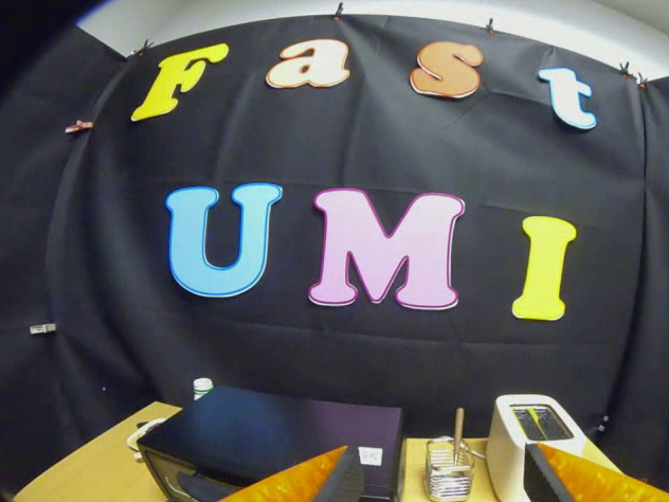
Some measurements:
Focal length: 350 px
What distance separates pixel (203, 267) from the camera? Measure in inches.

35.9 in

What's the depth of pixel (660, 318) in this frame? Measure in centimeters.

65.5 cm

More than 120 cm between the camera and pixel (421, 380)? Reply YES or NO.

NO

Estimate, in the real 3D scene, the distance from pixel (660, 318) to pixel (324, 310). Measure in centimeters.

97.2 cm

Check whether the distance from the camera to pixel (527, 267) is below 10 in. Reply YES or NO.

NO

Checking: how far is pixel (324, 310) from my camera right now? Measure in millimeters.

859 mm

